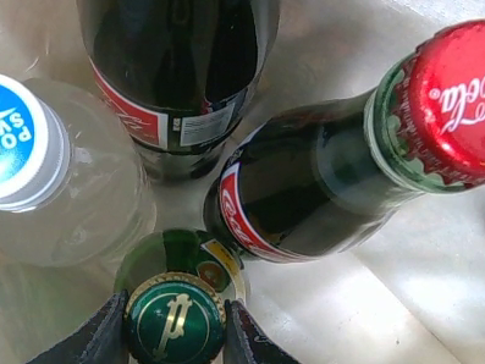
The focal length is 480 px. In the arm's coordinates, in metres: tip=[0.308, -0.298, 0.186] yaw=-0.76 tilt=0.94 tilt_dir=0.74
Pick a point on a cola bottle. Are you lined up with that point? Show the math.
Cola bottle: pixel (180, 28)
Going straight down, the gripper lands at: (179, 309)
Error right in the picture: about -0.003 m
Error up in the picture: about 0.070 m
Picture right, in the arm's axes = (cos(yaw), sin(yaw)) = (cos(-0.76), sin(-0.76)) = (0.725, -0.689)
Picture up, in the arm's axes = (-sin(yaw), cos(yaw)) = (0.689, 0.725)
Move = error right * picture right + error up * picture up = -0.003 * (0.725, -0.689) + 0.070 * (0.689, 0.725) = (0.046, 0.053) m
New position = tip + move = (0.308, -0.298) + (0.046, 0.053) = (0.354, -0.245) m
Distance to move = sqrt(0.046^2 + 0.053^2) = 0.070 m
Lined up (within 0.02 m)? 0.070 >= 0.02, so no
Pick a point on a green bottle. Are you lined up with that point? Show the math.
Green bottle: pixel (169, 280)
Going straight down, the gripper lands at: (179, 309)
Error right in the picture: about -0.004 m
Error up in the picture: about 0.009 m
Picture right, in the arm's axes = (cos(yaw), sin(yaw)) = (cos(-0.76), sin(-0.76)) = (0.725, -0.689)
Picture up, in the arm's axes = (-sin(yaw), cos(yaw)) = (0.689, 0.725)
Move = error right * picture right + error up * picture up = -0.004 * (0.725, -0.689) + 0.009 * (0.689, 0.725) = (0.003, 0.009) m
New position = tip + move = (0.308, -0.298) + (0.003, 0.009) = (0.311, -0.289) m
Distance to move = sqrt(0.003^2 + 0.009^2) = 0.009 m
Lined up (within 0.02 m)? 0.009 < 0.02, so yes
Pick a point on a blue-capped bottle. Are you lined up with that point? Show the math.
Blue-capped bottle: pixel (42, 164)
Going straight down, the gripper lands at: (179, 309)
Error right in the picture: about -0.034 m
Error up in the picture: about 0.036 m
Picture right, in the arm's axes = (cos(yaw), sin(yaw)) = (cos(-0.76), sin(-0.76)) = (0.725, -0.689)
Picture up, in the arm's axes = (-sin(yaw), cos(yaw)) = (0.689, 0.725)
Move = error right * picture right + error up * picture up = -0.034 * (0.725, -0.689) + 0.036 * (0.689, 0.725) = (0.000, 0.050) m
New position = tip + move = (0.308, -0.298) + (0.000, 0.050) = (0.308, -0.248) m
Distance to move = sqrt(0.000^2 + 0.050^2) = 0.050 m
Lined up (within 0.02 m)? 0.050 >= 0.02, so no
